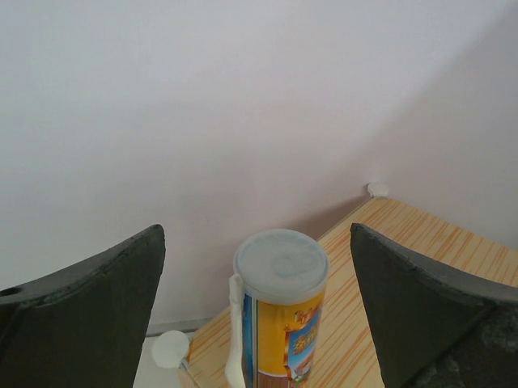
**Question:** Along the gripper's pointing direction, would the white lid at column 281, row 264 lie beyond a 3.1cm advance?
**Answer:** nope

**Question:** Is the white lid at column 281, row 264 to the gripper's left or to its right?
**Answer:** right

